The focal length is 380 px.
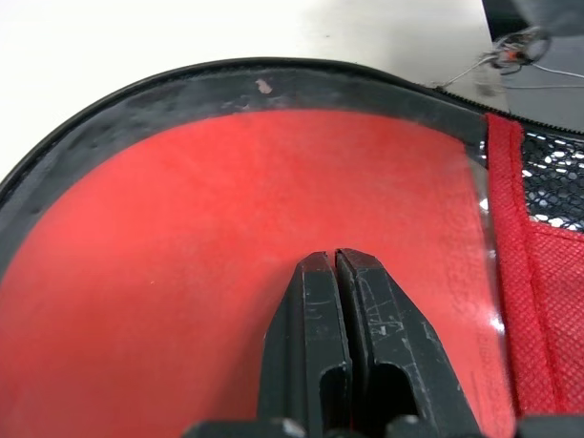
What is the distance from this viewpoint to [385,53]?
191 millimetres

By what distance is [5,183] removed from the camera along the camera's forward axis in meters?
0.114

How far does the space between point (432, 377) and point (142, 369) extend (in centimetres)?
7.0

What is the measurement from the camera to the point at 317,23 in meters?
0.212

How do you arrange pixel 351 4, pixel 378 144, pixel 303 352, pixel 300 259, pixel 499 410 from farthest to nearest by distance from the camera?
pixel 351 4 → pixel 378 144 → pixel 300 259 → pixel 499 410 → pixel 303 352

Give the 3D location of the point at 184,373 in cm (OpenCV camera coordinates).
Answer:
(-2.6, 3.8, 9.2)

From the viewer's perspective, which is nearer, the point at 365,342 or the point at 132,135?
the point at 365,342

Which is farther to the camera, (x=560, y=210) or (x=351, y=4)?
(x=351, y=4)

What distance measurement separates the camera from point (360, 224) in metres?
0.114

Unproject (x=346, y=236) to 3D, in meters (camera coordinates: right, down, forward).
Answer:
(0.016, 0.005, 0.112)

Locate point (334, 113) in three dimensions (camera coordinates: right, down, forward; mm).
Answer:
(16, -40, 141)

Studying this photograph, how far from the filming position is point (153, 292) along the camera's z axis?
0.102 meters

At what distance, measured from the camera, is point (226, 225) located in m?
0.114

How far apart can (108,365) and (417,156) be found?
11.2 centimetres

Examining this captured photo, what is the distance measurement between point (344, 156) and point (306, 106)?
2.8 centimetres

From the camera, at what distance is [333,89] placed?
0.142 meters

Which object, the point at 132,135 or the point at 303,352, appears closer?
the point at 303,352

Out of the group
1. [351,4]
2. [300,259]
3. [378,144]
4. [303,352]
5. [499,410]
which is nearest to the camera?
[303,352]

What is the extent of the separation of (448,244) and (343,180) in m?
0.038

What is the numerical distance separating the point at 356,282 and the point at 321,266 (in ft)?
0.042

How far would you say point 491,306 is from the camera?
0.325 ft

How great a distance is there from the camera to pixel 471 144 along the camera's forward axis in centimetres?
12.9

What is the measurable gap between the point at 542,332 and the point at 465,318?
0.060 feet
